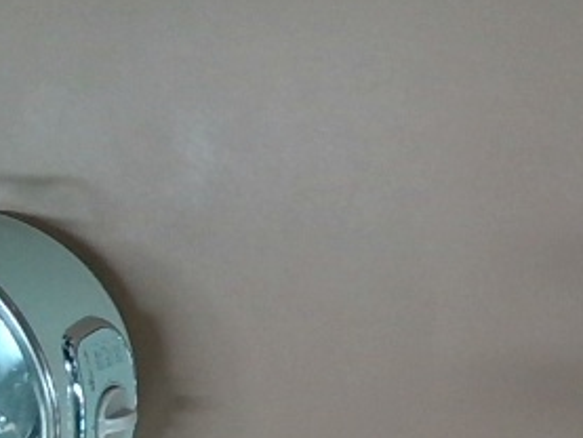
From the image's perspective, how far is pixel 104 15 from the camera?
24.43 inches

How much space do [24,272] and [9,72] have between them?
0.18m

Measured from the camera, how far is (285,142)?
0.60m

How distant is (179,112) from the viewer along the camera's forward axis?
61.1 centimetres

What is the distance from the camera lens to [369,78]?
22.99 inches

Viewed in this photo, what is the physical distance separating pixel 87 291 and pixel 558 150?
33.8 cm

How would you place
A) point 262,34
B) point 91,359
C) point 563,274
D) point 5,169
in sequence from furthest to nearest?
point 5,169 → point 262,34 → point 563,274 → point 91,359

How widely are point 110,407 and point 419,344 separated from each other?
0.702 ft

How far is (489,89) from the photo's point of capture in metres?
0.57

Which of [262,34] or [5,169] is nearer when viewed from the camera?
[262,34]

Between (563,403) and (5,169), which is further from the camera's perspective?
(5,169)

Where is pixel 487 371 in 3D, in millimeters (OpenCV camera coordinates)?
(141, 110, 572)

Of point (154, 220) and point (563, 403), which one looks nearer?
point (563, 403)

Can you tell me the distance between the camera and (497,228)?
0.57 meters

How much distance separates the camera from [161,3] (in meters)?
0.61

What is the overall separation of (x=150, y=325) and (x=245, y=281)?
0.258ft

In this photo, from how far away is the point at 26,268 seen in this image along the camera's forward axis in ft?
1.75

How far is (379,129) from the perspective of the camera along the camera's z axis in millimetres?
583

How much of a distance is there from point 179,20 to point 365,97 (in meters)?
0.14

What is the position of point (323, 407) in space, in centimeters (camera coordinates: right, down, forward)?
(2.4, 13.9, 59.6)

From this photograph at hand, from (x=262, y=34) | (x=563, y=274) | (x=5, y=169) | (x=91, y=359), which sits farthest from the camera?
(x=5, y=169)

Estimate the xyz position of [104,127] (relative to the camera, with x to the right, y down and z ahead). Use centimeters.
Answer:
(-13.2, -6.5, 62.3)

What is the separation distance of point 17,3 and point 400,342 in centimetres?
36.6
